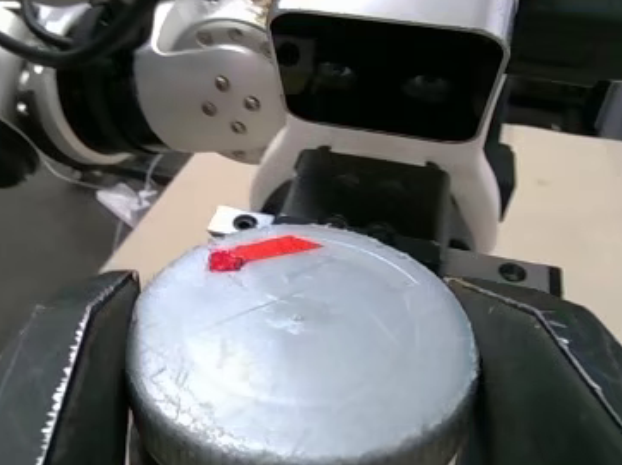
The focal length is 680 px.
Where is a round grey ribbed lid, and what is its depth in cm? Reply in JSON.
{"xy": [301, 385], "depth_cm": 8.0}
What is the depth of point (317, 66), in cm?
13.2
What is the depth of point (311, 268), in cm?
9.7
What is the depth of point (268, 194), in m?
0.173
